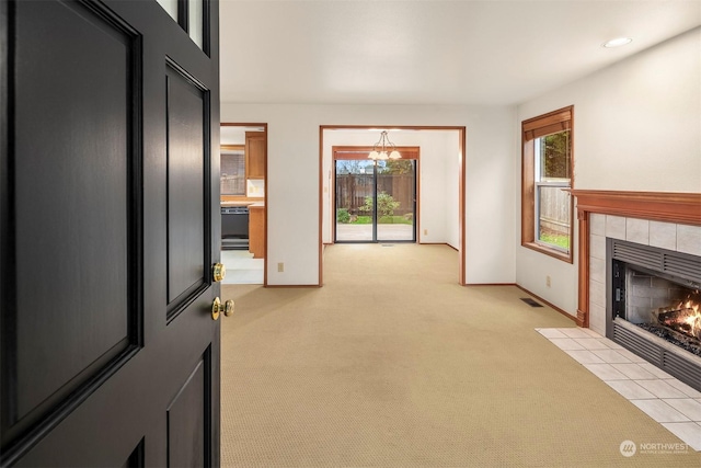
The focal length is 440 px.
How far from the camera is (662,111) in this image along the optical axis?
304cm

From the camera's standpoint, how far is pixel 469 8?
2543mm

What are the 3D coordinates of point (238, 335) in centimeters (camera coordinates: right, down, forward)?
(-96, 88, 374)

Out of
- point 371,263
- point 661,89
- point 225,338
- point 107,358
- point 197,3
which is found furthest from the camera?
point 371,263

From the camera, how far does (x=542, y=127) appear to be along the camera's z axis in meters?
4.81

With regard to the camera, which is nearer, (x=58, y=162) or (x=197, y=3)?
(x=58, y=162)

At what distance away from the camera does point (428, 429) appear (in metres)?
2.26

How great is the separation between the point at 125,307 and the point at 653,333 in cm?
365

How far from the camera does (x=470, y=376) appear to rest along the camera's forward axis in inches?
114

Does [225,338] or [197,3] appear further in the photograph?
[225,338]

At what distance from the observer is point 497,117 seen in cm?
548

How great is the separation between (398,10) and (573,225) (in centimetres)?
277

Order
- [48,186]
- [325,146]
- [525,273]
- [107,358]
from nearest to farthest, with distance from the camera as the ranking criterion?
[48,186] < [107,358] < [525,273] < [325,146]

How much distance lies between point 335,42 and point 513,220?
3.53 meters

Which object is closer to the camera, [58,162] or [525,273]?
[58,162]

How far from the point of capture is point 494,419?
235 centimetres

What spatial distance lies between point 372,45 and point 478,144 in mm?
2794

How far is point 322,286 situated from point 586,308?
299cm

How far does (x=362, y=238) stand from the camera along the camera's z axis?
32.9 ft

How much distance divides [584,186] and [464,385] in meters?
2.33

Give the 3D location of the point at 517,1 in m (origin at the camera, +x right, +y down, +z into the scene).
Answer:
(0.94, -1.31, 2.45)

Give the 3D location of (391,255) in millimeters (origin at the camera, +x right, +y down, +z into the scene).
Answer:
(761, 406, 8070)

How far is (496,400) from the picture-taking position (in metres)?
2.57
